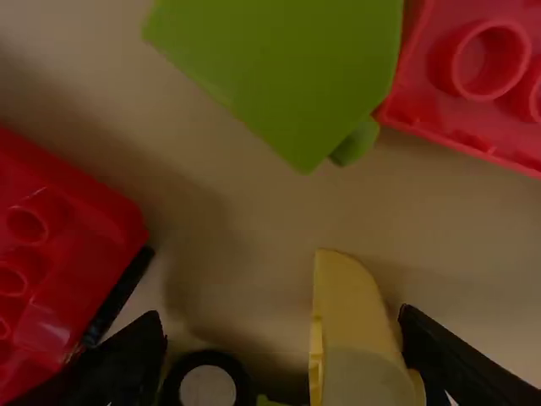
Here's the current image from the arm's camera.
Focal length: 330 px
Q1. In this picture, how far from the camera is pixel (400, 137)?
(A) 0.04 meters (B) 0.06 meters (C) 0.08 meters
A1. (C) 0.08 meters

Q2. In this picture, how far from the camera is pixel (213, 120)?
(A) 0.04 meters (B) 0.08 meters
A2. (B) 0.08 meters

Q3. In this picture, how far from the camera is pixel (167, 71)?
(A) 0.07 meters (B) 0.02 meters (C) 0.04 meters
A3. (A) 0.07 meters

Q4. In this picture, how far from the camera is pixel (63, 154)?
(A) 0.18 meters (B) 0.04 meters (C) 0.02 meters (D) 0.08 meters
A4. (D) 0.08 meters

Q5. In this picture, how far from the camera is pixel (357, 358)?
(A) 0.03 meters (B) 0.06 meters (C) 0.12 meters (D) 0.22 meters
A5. (B) 0.06 meters

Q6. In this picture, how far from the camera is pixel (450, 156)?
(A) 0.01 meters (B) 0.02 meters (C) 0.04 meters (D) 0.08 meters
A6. (D) 0.08 meters

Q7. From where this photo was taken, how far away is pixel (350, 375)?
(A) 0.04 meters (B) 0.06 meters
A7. (B) 0.06 meters

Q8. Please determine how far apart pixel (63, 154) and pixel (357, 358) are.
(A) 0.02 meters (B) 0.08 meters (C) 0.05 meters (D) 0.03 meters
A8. (B) 0.08 meters

